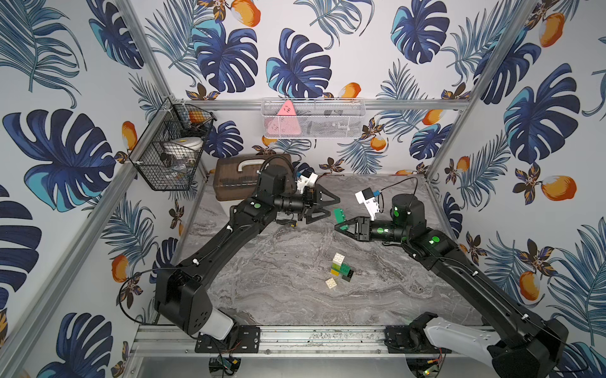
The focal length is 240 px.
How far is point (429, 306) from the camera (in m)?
0.836
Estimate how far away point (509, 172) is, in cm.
78.2
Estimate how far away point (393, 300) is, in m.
0.845
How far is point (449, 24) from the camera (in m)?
0.753
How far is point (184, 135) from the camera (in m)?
0.948
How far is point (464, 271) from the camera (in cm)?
47.2
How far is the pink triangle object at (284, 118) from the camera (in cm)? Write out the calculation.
Opposite edges: (284, 102), (284, 134)
Actual span: about 11.9 cm
Span in the image = 134 - 102 = 32 px
Distance = focal length * actual span / span in the image = 240 * 11.9 / 32 = 89.2 cm
